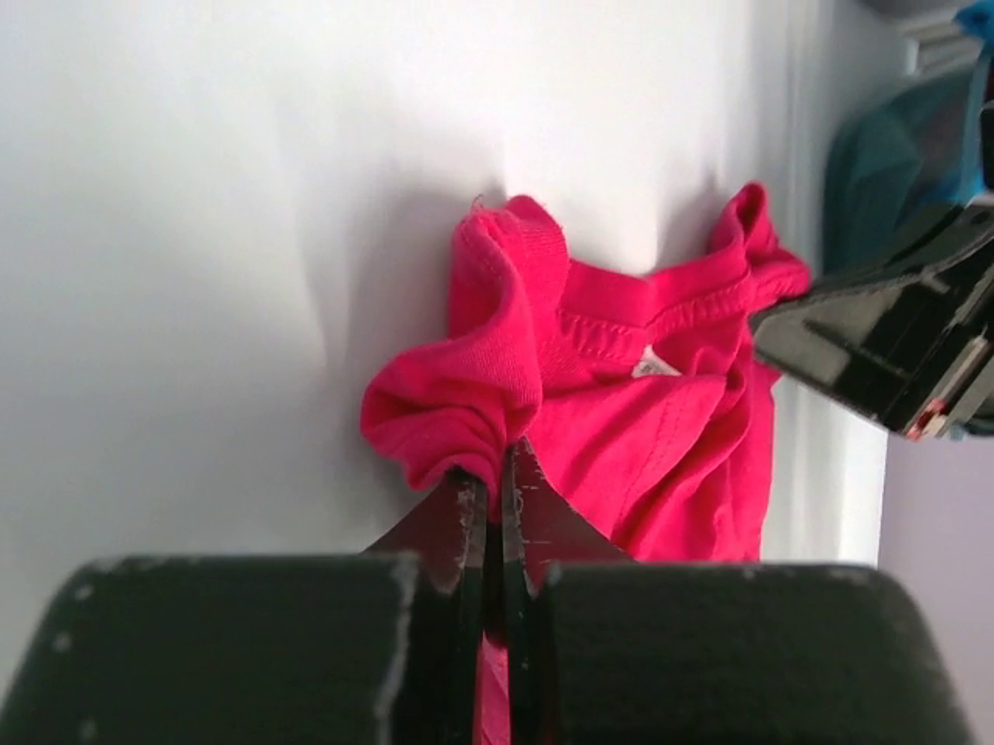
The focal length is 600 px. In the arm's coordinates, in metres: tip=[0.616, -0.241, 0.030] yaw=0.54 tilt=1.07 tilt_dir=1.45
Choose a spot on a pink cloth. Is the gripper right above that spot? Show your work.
Pink cloth: pixel (632, 384)
Going straight down, the gripper lands at: (446, 428)
Error right in the picture ~ 0.066 m
Error up in the picture ~ 0.006 m
Picture right, in the arm's axes = (cos(yaw), sin(yaw)) = (cos(0.54), sin(0.54)) = (0.858, 0.514)
Picture up, in the arm's axes = (-sin(yaw), cos(yaw)) = (-0.514, 0.858)
Move = error right * picture right + error up * picture up = 0.066 * (0.858, 0.514) + 0.006 * (-0.514, 0.858) = (0.054, 0.039) m
Target = tip + move = (0.616, -0.241) + (0.054, 0.039) = (0.670, -0.202) m
Distance to move = sqrt(0.054**2 + 0.039**2) = 0.067 m
Lined up (within 0.02 m)? 0.067 >= 0.02, so no
